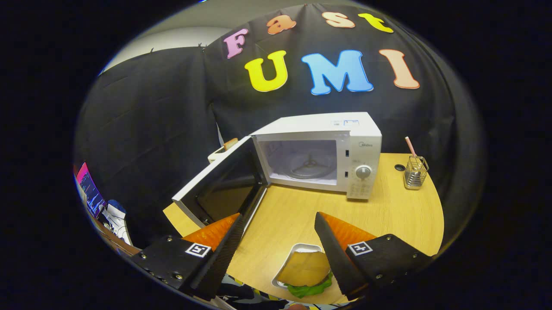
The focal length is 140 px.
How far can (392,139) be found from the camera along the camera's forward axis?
0.573 metres

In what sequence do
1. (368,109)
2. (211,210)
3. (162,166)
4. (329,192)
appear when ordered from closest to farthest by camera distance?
(211,210) < (329,192) < (368,109) < (162,166)

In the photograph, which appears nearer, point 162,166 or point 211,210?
point 211,210

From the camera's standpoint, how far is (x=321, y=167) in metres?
0.514

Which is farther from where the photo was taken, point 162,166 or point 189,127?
point 189,127

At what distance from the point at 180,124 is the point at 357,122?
1.036 meters

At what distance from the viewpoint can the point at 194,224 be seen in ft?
1.393

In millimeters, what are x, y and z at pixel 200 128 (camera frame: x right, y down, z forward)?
(-606, -283, 938)

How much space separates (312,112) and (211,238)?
0.790 metres

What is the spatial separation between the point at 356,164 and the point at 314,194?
0.209 meters

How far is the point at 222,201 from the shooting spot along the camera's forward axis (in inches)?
12.14

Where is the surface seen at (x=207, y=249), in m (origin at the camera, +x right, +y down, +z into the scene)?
(-0.047, 0.066, 0.065)

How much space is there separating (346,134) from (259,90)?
2.363 feet

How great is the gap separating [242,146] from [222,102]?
2.623 feet

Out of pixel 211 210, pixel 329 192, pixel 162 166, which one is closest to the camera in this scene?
pixel 211 210

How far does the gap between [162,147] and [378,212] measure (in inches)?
45.60

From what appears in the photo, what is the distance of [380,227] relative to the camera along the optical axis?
26.0cm

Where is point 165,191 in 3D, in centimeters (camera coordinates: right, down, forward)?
(-79.2, 24.8, 71.7)

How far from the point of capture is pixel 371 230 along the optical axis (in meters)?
0.265

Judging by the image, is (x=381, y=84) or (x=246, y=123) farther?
(x=246, y=123)

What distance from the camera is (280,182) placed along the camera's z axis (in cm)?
52.7

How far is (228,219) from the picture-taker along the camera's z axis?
0.124m

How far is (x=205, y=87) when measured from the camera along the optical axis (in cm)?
88.5
